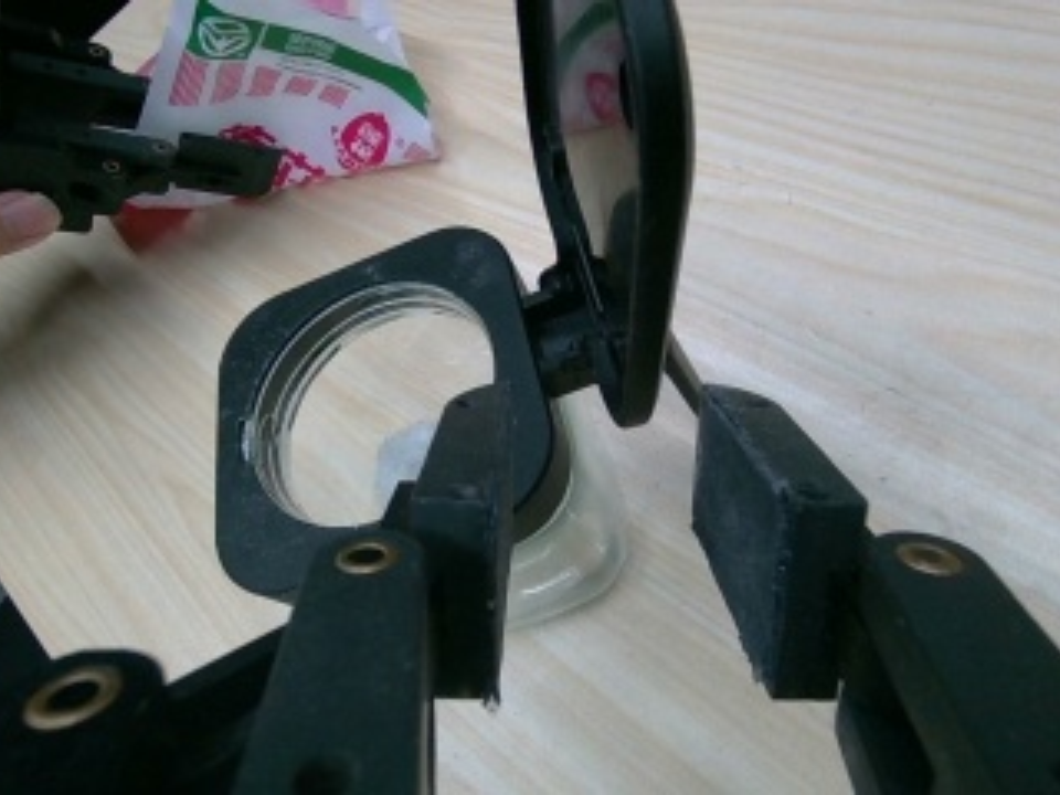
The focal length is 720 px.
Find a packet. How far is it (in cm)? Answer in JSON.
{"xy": [279, 74], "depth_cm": 27.3}
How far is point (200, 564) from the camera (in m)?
0.246
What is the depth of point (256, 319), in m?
0.168
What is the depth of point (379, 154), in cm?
29.5
